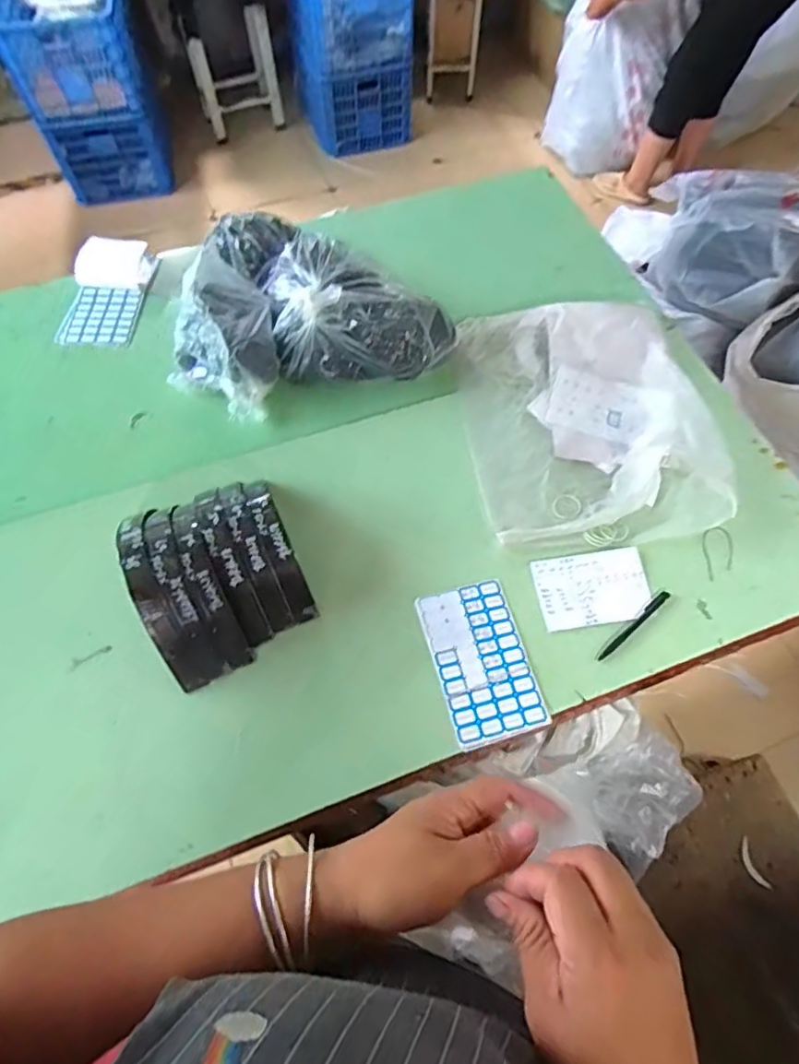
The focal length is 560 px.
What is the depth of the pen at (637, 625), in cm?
77.2
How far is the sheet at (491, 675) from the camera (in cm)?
74.9
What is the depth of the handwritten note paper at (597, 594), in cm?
79.9
